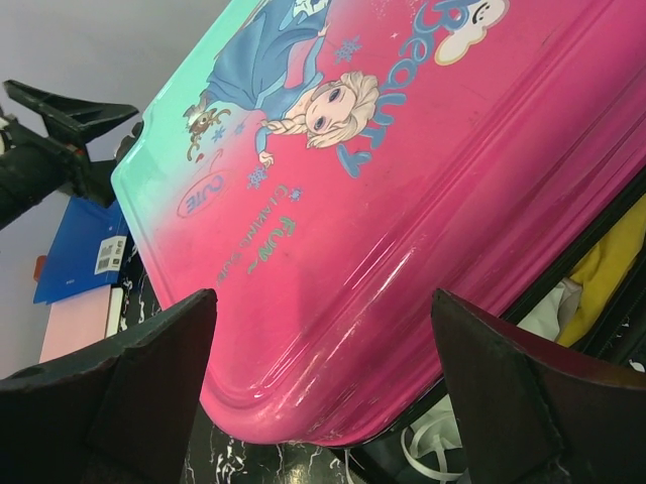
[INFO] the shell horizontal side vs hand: right
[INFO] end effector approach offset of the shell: 6.0 centimetres
